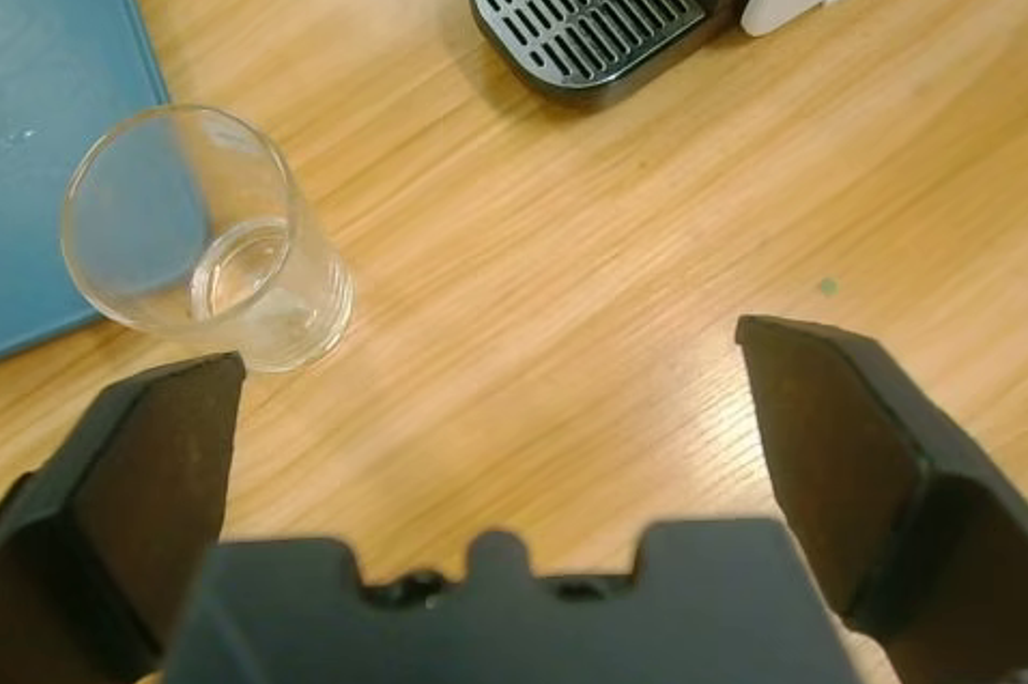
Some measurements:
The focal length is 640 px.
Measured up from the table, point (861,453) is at 17.5 cm.
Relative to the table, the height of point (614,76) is 2.4 cm.
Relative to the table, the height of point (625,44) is 2.5 cm.
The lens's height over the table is 26.2 cm.
